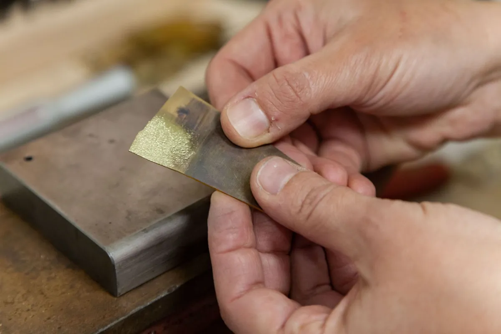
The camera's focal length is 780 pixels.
[request] what is distance of the hammered metal plate to the camera
I need it in inches.
[reply] around 11.7 inches
[request] Tell me the distance from the viewpoint to the spot at column 451, row 251. I need it in inches.
[reply] around 9.5 inches
[request] Does the spot at column 378, row 52 or the spot at column 363, row 243 sit farther from the camera?
[reply] the spot at column 378, row 52
[request] Check whether the distance from the camera to the spot at column 98, row 209 exceeds 8 inches. Write 1 for yes and 0 for no.
[reply] 1
[request] Estimate the real-world distance between the spot at column 98, row 209 and the hammered metal plate seen at column 200, row 147. I need it in inches.
[reply] around 1.8 inches
